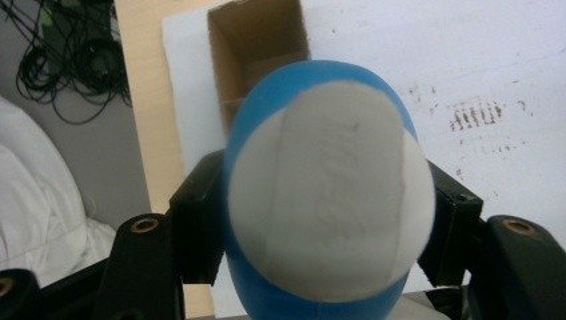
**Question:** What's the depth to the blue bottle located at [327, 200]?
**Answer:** 6.4 cm, roughly.

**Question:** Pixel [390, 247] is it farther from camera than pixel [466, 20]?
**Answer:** No

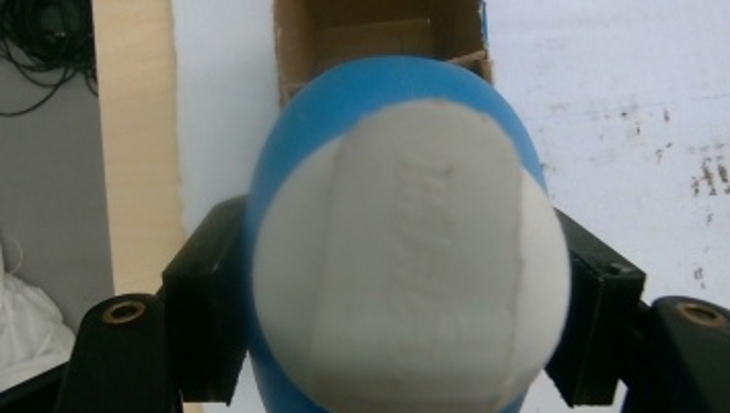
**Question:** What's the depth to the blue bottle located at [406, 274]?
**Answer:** 6.4 cm, roughly.

